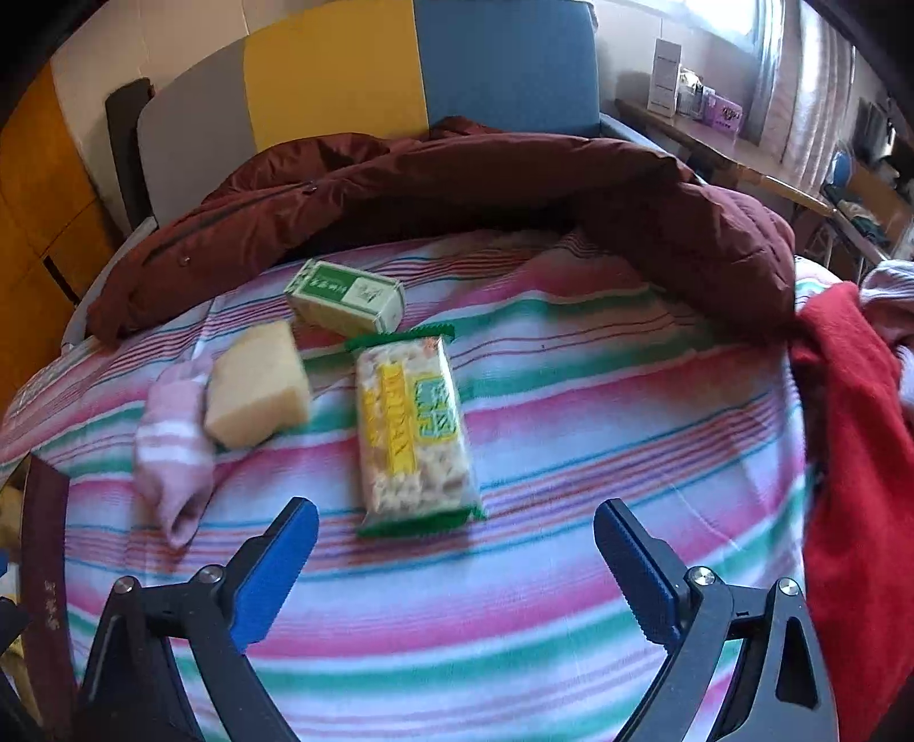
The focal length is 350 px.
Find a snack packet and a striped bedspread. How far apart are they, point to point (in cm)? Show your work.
Snack packet: pixel (415, 434), depth ≈ 15.5 cm
Striped bedspread: pixel (572, 457), depth ≈ 16.4 cm
Gap in the image plane ≈ 7.6 cm
Depth gap = 16.4 - 15.5 = 0.9 cm
Total distance = sqrt(gap in the image plane^2 + depth gap^2) = sqrt(7.6^2 + 0.9^2) = 7.7 cm
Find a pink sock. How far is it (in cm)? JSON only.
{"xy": [175, 451], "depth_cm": 13.8}
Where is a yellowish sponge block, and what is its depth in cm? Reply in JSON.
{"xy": [257, 394], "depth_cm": 14.6}
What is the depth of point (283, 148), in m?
0.283
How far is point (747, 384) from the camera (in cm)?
17.2
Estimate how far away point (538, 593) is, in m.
0.132
